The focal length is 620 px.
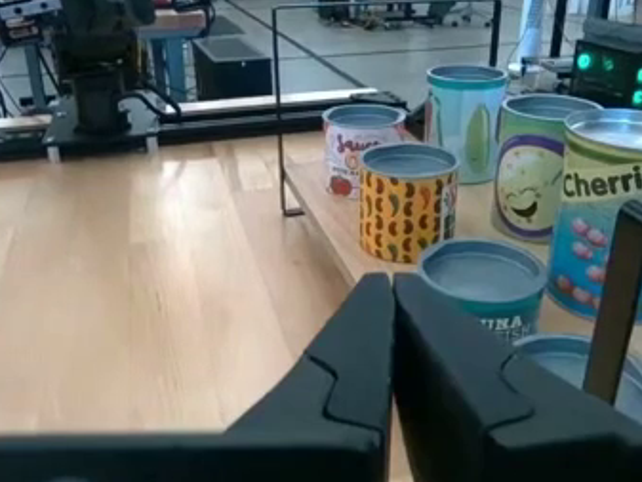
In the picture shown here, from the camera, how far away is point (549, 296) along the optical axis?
0.35 meters

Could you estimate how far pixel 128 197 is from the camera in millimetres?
599

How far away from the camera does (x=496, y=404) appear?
0.06 metres

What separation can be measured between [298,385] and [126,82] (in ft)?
2.35

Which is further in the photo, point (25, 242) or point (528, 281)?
point (25, 242)

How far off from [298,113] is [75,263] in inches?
15.41

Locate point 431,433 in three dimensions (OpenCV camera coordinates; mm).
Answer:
(14, 25, 82)

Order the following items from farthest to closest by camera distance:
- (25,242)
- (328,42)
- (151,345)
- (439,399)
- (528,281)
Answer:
1. (328,42)
2. (25,242)
3. (151,345)
4. (528,281)
5. (439,399)

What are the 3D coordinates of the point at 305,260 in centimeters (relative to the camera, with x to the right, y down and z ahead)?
(-1.1, 1.4, 48.0)

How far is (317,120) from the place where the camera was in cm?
77.9

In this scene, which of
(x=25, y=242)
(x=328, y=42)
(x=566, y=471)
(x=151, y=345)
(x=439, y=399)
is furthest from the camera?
(x=328, y=42)

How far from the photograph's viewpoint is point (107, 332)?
1.326 ft

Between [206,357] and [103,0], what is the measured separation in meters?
0.31

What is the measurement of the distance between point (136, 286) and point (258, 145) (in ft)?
1.03

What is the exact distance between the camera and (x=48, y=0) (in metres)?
0.52

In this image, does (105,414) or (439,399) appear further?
(105,414)

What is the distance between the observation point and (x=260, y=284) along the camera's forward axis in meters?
0.45

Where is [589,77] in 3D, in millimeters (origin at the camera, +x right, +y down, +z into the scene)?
(1631, -995, 3625)

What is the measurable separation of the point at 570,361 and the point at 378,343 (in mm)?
197

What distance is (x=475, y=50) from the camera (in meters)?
4.73

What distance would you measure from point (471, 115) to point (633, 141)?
0.19 metres

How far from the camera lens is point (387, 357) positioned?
0.07 metres

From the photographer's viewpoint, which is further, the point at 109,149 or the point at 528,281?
the point at 109,149
